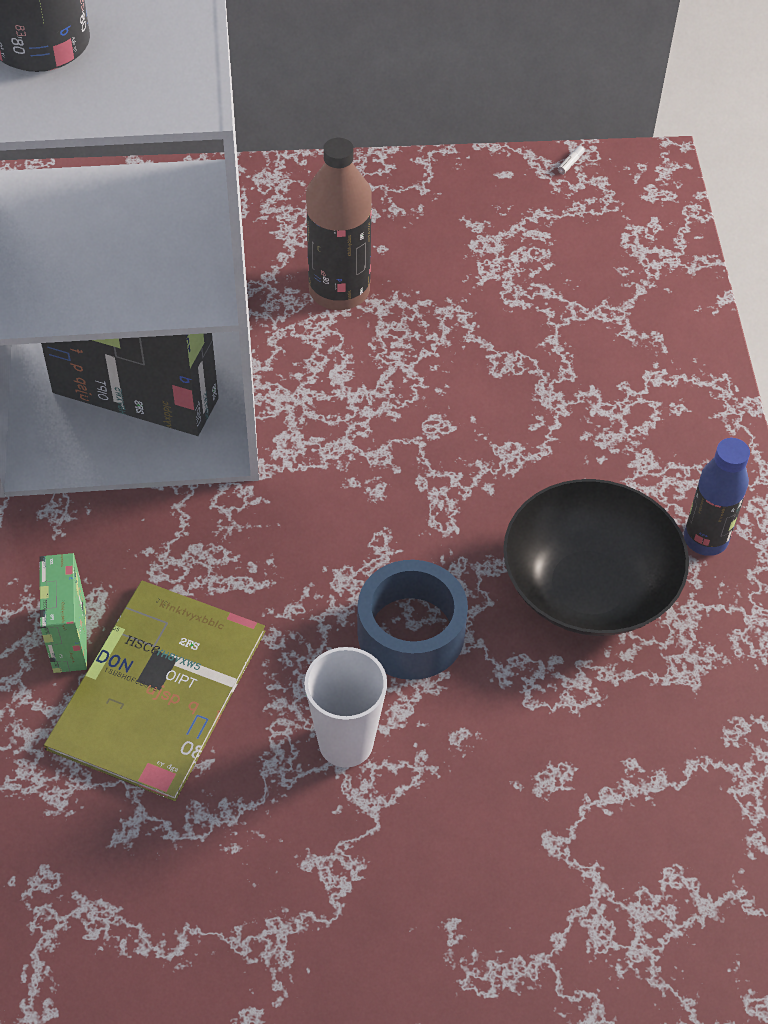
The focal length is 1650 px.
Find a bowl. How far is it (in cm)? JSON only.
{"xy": [596, 557], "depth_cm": 158.8}
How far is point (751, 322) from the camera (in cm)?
273.2
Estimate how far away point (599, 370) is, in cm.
173.0
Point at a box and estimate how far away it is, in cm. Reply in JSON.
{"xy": [63, 613], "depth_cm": 144.8}
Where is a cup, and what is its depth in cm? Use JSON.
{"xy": [345, 694], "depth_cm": 145.2}
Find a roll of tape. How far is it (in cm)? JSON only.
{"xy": [420, 587], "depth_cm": 154.5}
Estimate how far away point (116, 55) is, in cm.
131.7
